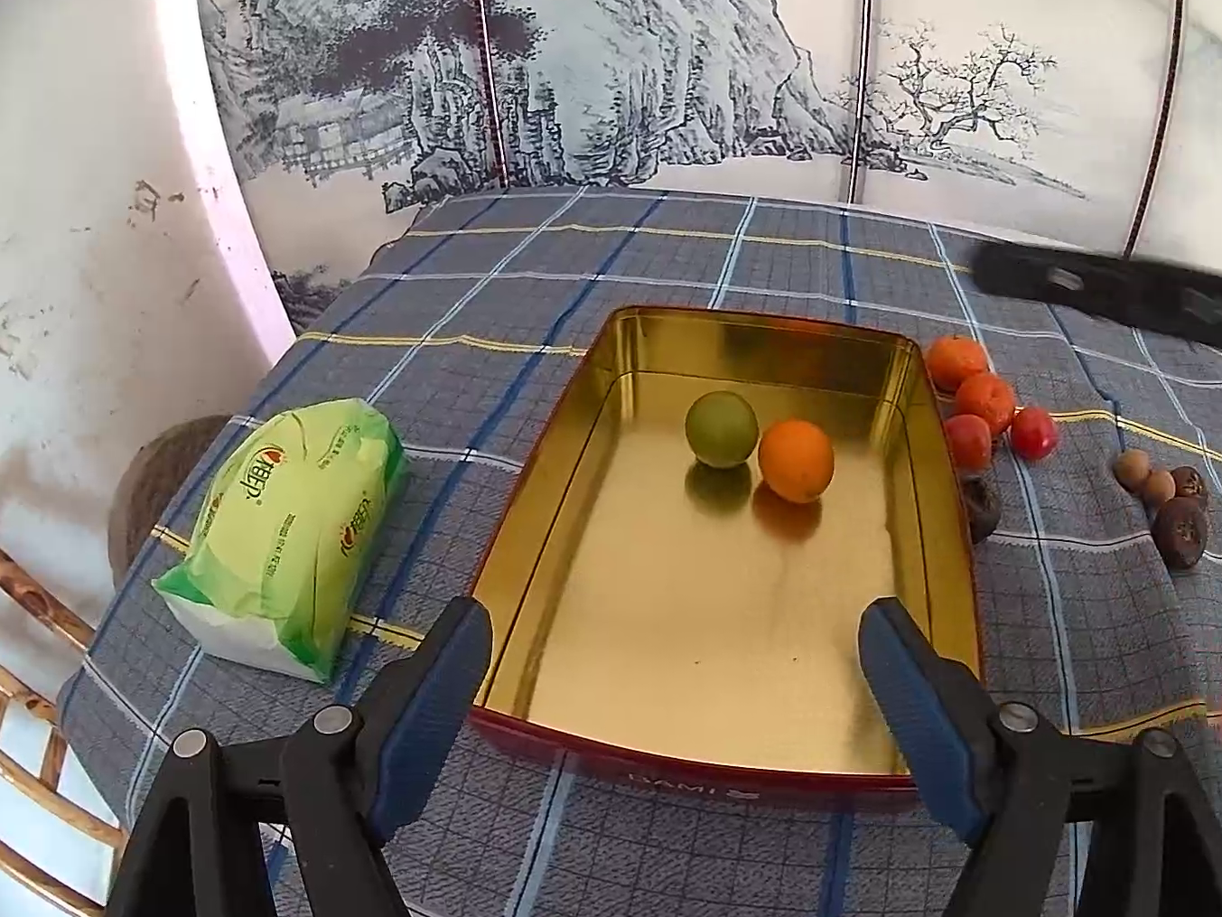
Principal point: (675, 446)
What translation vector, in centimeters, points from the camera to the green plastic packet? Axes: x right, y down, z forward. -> [-16.2, 5.1, 17.1]
